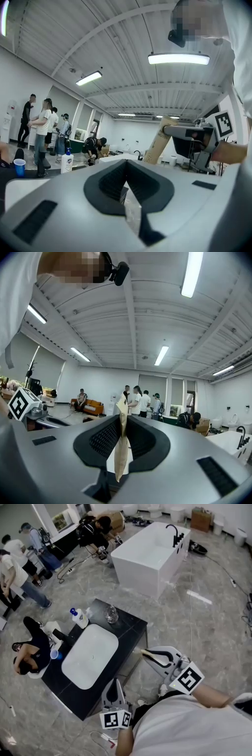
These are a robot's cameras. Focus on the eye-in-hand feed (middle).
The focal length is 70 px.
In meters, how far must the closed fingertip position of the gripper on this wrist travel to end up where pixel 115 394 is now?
3.68

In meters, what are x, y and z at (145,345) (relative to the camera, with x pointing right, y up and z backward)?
(0.667, 1.075, -2.318)

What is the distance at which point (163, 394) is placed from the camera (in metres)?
3.56

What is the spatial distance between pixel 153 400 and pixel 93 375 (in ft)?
11.67

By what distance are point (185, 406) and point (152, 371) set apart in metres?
2.57

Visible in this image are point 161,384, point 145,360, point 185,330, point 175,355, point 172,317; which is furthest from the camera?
point 161,384

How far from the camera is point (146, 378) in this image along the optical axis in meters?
3.89

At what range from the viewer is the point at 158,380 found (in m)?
3.79

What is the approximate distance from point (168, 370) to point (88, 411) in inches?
173.98

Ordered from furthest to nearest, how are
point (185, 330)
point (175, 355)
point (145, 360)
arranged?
point (145, 360)
point (175, 355)
point (185, 330)

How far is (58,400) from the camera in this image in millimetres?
3167

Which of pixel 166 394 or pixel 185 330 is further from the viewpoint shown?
pixel 166 394

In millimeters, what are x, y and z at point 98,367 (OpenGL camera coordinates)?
(-1624, 604, -4221)

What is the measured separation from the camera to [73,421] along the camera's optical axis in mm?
1891

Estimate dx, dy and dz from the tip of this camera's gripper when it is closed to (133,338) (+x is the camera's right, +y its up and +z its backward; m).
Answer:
(0.208, 1.125, -1.779)

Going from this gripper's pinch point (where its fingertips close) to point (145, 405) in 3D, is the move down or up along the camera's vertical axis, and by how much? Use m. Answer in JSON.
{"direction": "down", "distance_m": 0.999}

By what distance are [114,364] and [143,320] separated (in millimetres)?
2867

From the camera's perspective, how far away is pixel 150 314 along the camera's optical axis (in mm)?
1260

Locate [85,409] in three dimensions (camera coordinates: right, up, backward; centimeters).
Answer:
(-193.2, -151.6, -309.3)

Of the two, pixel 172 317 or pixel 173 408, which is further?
pixel 173 408

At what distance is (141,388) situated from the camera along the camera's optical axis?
3.79m

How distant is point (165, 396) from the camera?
3524 millimetres

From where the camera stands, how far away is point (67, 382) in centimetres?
370.7

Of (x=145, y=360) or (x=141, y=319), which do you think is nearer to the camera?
(x=141, y=319)

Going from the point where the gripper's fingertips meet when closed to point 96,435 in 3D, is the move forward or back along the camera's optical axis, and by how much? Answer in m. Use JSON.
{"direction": "back", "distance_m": 0.048}

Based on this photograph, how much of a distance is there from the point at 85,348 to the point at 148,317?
2.44m

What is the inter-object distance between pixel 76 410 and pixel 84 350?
2.82 m
